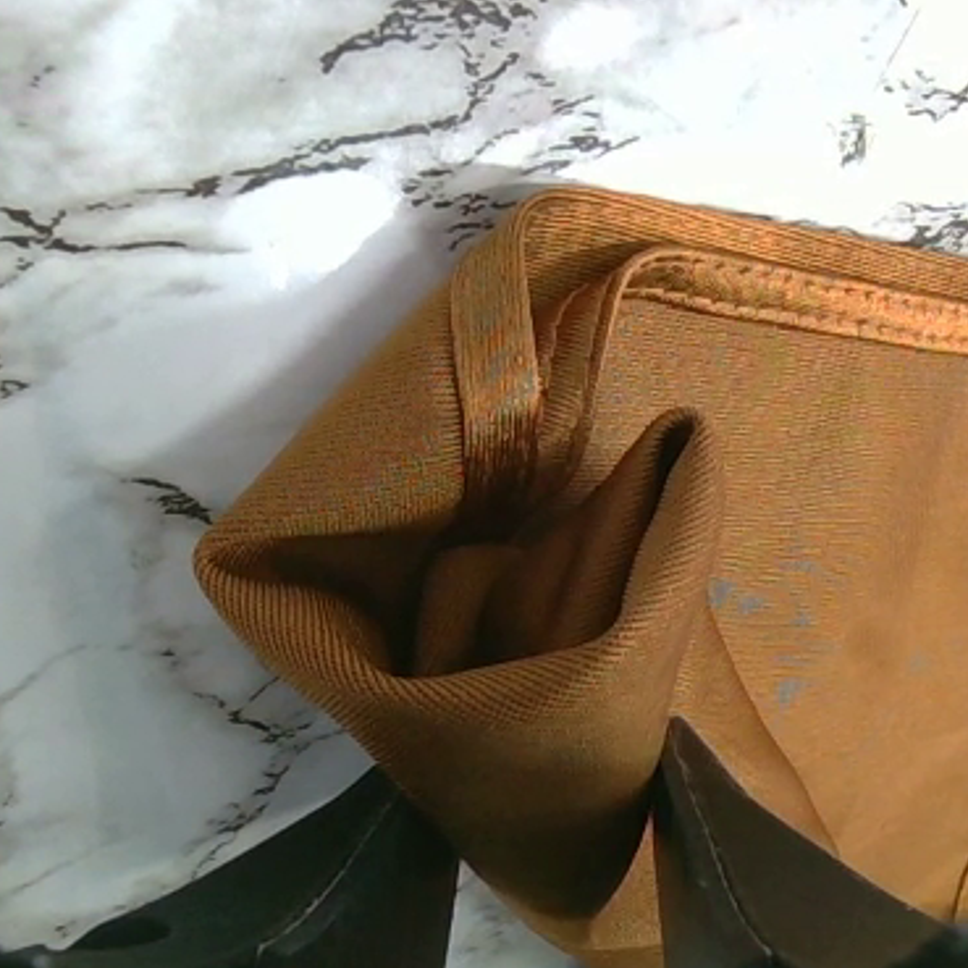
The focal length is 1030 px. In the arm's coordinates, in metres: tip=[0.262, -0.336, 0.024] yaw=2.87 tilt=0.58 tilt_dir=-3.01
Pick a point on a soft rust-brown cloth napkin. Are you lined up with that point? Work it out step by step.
Soft rust-brown cloth napkin: at (832, 499)
Spot straight below the gripper: (553, 740)
Error right in the picture ≈ 0.056 m
Error up in the picture ≈ 0.019 m
Picture right, in the arm's axes = (cos(yaw), sin(yaw)) = (cos(2.87), sin(2.87)) = (-0.963, 0.268)
Picture up, in the arm's axes = (-sin(yaw), cos(yaw)) = (-0.268, -0.963)
Move = error right × picture right + error up × picture up = 0.056 × (-0.963, 0.268) + 0.019 × (-0.268, -0.963) = (-0.059, -0.003) m
Goal = tip + move = (0.262, -0.336) + (-0.059, -0.003) = (0.203, -0.339) m
Distance to move = √((-0.059)² + (-0.003)²) = 0.059 m
Lined up (within 0.02 m)? 0.059 ≥ 0.02, so no
